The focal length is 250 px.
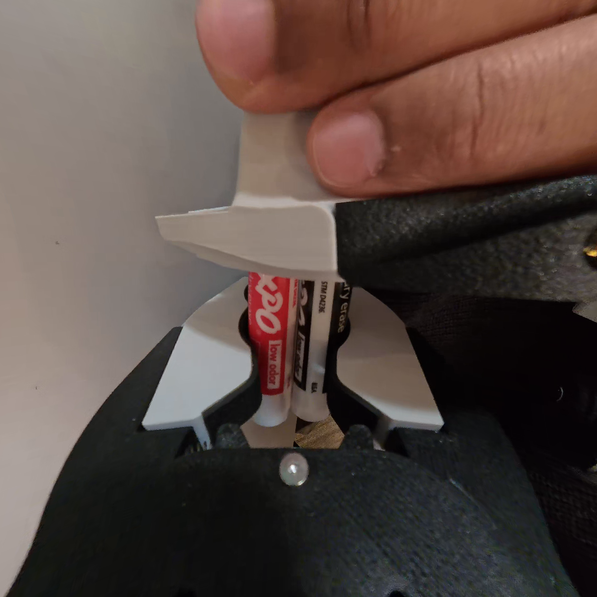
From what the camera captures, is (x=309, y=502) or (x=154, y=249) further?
(x=154, y=249)

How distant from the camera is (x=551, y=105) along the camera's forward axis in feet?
0.11

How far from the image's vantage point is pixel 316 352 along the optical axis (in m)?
0.09

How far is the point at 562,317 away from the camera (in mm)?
100

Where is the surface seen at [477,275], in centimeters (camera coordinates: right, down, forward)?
(2.7, -0.4, 3.8)

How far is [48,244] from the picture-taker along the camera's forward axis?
102 millimetres

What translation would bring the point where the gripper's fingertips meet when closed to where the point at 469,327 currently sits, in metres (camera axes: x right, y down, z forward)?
(0.106, 0.027, 0.009)

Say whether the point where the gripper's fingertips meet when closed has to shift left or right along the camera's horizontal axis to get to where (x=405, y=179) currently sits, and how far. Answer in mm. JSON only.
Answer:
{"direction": "right", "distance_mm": 19}

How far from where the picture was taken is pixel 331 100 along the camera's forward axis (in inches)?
1.72

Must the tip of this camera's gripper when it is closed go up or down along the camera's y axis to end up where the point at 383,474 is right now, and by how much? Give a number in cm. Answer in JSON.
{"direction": "down", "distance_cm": 4.4}

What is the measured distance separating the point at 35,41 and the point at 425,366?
0.17 meters

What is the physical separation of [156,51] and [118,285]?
10.4cm

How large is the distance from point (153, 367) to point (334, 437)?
5.448 ft

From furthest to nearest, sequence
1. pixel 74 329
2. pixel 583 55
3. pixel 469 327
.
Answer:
pixel 469 327 > pixel 74 329 > pixel 583 55

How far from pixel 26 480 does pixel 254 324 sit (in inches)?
5.47

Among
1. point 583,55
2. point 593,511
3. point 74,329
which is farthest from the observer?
point 74,329

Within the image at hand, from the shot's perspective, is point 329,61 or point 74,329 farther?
point 74,329

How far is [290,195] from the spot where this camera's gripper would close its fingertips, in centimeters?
9.5

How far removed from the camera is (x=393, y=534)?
0.04 metres

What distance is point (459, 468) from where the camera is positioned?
2.12 inches

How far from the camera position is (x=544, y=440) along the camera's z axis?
9.4 cm

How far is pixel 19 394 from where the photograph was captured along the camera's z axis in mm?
108

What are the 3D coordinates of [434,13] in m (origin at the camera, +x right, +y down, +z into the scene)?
(0.018, -0.038, 0.033)

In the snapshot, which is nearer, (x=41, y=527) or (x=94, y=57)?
(x=41, y=527)

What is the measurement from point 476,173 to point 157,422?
83mm

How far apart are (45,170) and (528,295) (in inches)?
6.00

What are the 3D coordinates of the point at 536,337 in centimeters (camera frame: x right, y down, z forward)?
(10.2, 1.7, 10.8)
